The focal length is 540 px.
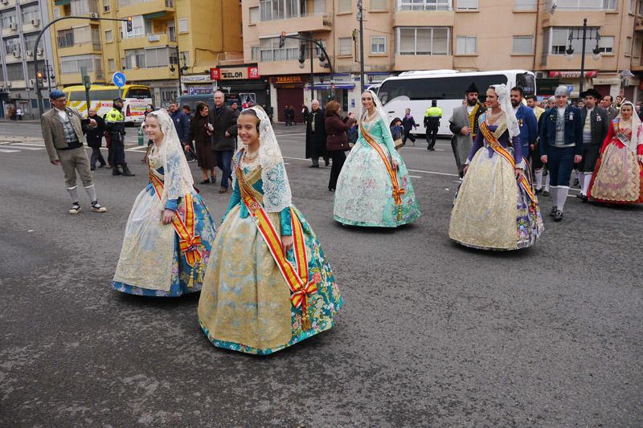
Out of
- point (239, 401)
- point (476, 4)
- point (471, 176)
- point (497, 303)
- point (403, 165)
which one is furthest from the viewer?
point (476, 4)

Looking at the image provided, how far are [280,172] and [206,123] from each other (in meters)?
8.50

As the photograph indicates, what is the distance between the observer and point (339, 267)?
19.0ft

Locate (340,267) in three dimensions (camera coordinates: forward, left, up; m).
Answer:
(5.80, -0.20, -0.58)

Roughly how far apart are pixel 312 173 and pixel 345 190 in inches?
230

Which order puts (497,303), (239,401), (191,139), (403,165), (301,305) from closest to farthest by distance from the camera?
1. (239,401)
2. (301,305)
3. (497,303)
4. (403,165)
5. (191,139)

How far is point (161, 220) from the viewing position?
471 cm

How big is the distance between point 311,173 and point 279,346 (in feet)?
31.3

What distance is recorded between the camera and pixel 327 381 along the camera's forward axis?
3449 mm

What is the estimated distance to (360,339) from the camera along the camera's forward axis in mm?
4059

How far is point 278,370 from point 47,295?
2769 millimetres

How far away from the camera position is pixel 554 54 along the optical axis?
1478 inches

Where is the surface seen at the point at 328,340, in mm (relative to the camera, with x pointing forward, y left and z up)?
(4055, -52, -961)

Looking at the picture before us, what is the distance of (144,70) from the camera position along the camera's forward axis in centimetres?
5000

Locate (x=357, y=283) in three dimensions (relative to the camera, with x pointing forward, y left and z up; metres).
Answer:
(5.30, -0.35, -0.68)

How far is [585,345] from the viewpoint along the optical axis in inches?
154

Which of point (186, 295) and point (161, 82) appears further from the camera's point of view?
point (161, 82)

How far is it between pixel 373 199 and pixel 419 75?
21.1 m

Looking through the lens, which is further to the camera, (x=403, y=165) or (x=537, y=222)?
(x=403, y=165)

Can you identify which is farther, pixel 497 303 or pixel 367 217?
pixel 367 217

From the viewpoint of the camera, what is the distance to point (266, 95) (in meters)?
45.4

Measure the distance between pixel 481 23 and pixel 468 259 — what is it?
36383 millimetres

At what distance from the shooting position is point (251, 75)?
45.1 m
